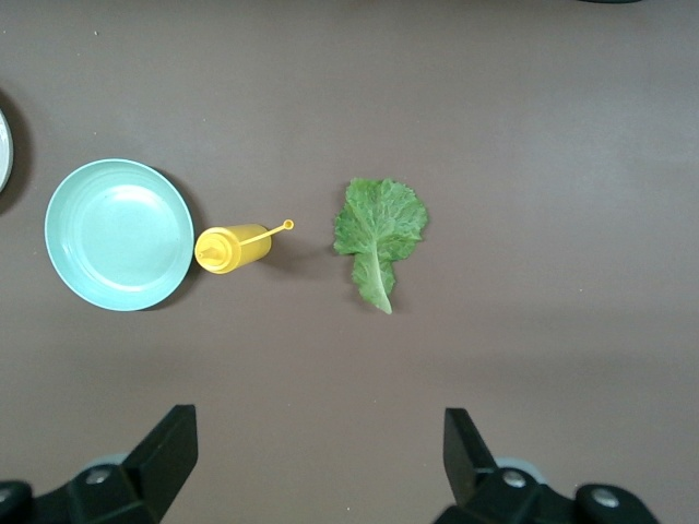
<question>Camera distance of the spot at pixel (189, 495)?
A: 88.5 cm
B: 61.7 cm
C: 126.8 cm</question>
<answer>B</answer>
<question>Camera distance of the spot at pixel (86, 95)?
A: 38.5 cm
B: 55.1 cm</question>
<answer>B</answer>
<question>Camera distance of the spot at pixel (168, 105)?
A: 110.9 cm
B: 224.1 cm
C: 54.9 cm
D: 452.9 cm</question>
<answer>C</answer>
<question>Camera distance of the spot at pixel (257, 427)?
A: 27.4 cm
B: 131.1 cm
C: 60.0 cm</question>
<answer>C</answer>
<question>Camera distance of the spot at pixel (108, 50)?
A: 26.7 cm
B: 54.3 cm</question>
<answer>B</answer>
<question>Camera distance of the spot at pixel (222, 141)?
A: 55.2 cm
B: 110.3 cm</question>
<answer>A</answer>
